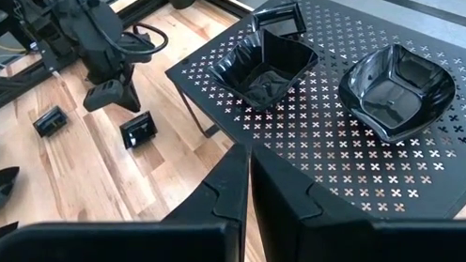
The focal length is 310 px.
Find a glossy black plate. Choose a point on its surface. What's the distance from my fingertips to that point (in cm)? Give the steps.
Where the fingertips would meet: at (253, 154), depth ~ 10.9 cm
Glossy black plate: at (397, 87), depth ~ 27.5 cm
Forward = object depth - fingertip depth = 27.5 - 10.9 = 16.6 cm
Right of the fingertips ~ 14.7 cm
Down from the fingertips ~ -3.2 cm
Straight-line distance = sqrt(forward**2 + right**2 + down**2) = sqrt(16.6**2 + 14.7**2 + (-3.2)**2) = 22.4 cm
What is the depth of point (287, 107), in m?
0.313
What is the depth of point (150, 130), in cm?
54.0
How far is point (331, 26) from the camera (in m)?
0.374
